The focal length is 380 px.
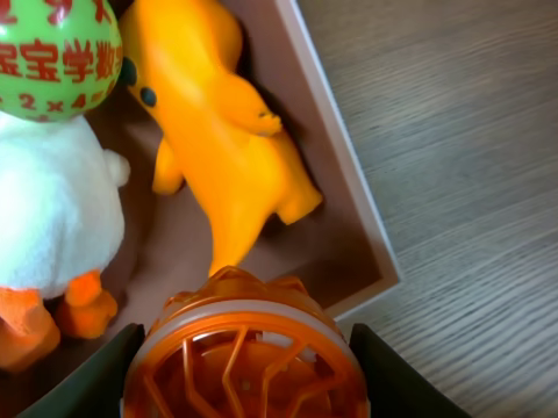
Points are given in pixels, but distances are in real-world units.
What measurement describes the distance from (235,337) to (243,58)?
187 mm

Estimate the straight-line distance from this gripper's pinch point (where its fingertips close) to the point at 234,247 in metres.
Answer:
0.093

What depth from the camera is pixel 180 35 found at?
16.9 centimetres

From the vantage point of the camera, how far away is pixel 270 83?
201 mm

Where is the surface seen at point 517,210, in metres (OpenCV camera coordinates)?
(0.182, 0.001, 0.301)

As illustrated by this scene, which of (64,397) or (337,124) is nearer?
(64,397)

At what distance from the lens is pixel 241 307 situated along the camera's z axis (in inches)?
2.89

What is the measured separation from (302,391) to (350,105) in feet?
0.727

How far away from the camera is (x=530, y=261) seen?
304 mm

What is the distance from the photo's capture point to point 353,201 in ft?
0.558

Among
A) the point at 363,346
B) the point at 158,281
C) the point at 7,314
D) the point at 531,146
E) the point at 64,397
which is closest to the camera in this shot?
the point at 64,397

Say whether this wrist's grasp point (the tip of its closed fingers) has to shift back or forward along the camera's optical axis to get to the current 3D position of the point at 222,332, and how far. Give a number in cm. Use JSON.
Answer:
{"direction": "back", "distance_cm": 2.2}

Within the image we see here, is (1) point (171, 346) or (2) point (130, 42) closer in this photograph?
(1) point (171, 346)

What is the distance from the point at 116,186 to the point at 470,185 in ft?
0.808

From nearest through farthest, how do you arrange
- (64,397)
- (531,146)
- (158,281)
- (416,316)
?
(64,397) → (158,281) → (416,316) → (531,146)

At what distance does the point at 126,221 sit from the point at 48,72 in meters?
0.109

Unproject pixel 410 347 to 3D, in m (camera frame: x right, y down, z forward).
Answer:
(0.094, 0.099, 0.276)

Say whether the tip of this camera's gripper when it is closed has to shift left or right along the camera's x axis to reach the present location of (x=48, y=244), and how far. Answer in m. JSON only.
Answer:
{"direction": "left", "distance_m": 0.092}

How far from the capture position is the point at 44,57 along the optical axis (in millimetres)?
126

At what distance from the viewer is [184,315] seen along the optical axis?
74 millimetres

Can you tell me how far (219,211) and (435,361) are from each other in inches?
8.00

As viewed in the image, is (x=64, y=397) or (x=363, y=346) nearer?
(x=64, y=397)

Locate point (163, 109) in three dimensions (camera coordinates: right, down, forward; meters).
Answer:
(-0.056, -0.048, 0.179)

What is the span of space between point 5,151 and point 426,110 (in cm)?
25.9

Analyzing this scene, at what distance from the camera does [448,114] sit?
0.284m

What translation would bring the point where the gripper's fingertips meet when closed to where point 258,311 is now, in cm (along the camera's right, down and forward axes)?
(0.4, -1.4, -2.2)

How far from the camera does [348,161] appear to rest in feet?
0.549
